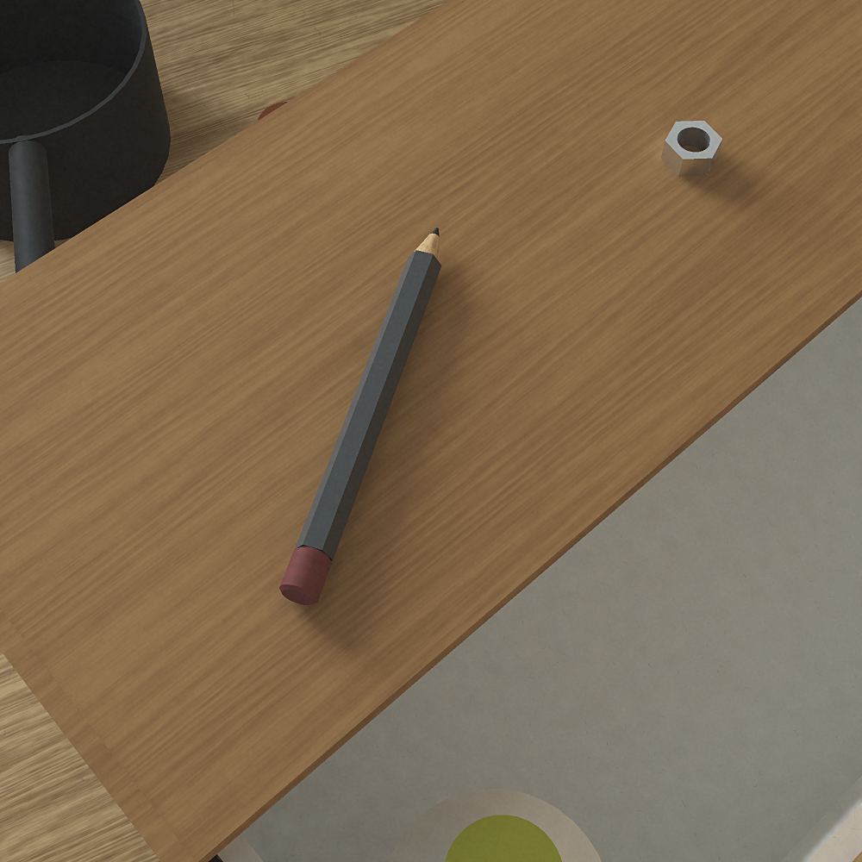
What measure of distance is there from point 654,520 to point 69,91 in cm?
56.9

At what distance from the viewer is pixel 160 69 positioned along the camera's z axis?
893 mm

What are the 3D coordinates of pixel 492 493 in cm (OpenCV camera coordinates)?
(1.7, 1.7, 34.4)

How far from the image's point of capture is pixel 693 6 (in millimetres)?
440

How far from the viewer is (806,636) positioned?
19.47 inches

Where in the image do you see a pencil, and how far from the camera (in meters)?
[361, 427], 0.343 meters

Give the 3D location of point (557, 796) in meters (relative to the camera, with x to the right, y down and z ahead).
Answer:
(0.047, 0.136, 0.464)

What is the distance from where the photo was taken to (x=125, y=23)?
2.737 feet

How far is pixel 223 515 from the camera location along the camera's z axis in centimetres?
34.1

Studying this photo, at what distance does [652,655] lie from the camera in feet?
1.611

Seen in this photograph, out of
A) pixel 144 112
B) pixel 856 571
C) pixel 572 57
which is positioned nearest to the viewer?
pixel 572 57

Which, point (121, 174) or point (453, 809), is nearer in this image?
point (453, 809)

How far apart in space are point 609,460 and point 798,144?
13.7 cm

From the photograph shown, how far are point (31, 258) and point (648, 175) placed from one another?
38.7cm

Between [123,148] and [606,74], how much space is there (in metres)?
0.446

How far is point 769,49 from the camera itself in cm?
42.9

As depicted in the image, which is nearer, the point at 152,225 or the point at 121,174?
the point at 152,225

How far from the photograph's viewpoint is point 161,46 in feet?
2.965
